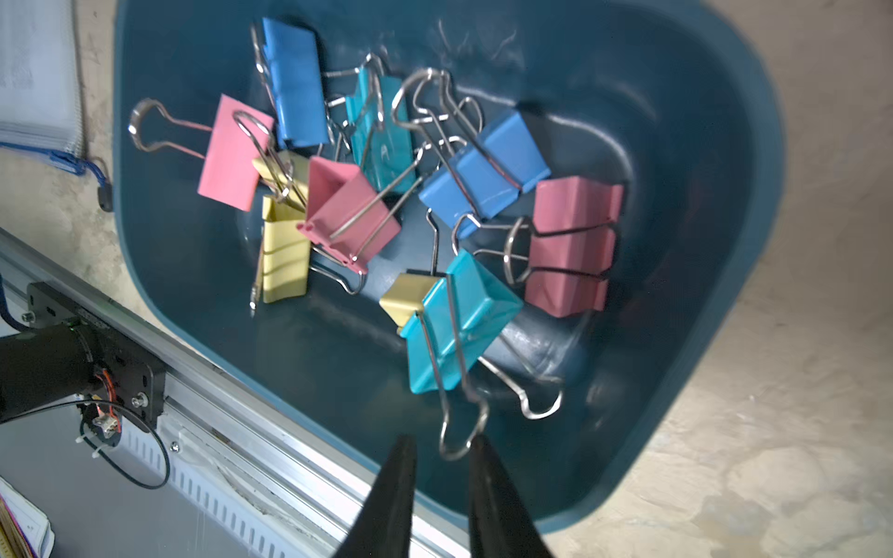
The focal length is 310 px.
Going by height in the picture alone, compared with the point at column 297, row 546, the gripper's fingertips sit higher.
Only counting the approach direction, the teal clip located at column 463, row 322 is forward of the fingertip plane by 43 millimeters.
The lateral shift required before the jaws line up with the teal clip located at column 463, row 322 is 8 millimeters right.
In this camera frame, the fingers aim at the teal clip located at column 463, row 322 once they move up.
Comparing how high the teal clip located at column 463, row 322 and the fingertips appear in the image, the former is higher.
